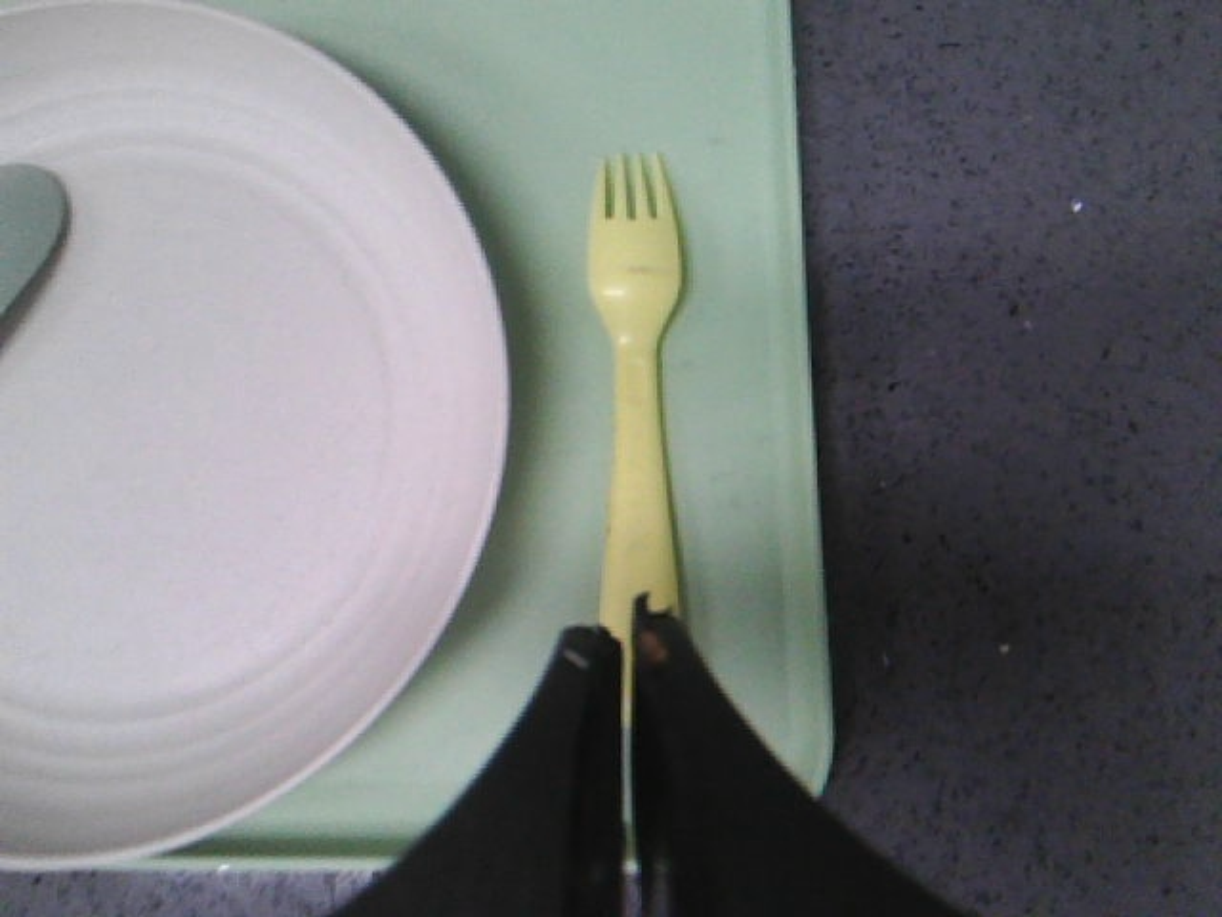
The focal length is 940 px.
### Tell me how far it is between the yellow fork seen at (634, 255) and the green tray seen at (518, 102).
~5.9 cm

